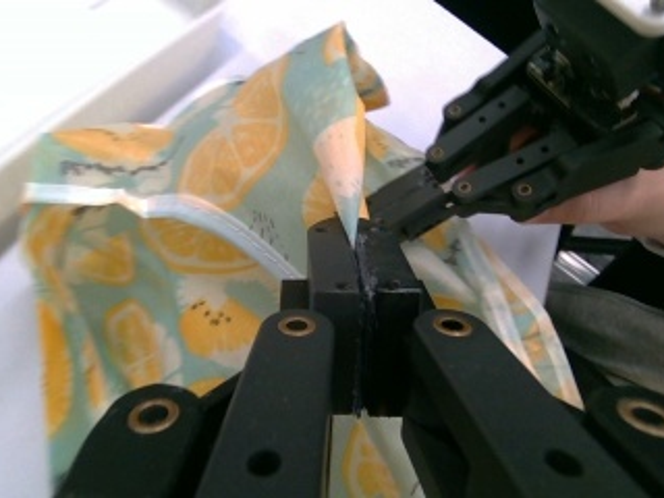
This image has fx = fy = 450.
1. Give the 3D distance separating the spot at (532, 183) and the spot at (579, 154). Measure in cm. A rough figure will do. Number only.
2
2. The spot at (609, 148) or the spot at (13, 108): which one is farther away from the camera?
spot at (13, 108)
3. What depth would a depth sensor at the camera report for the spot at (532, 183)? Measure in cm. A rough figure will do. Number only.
18
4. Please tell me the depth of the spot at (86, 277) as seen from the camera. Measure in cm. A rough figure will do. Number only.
18
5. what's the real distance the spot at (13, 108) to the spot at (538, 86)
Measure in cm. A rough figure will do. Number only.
25
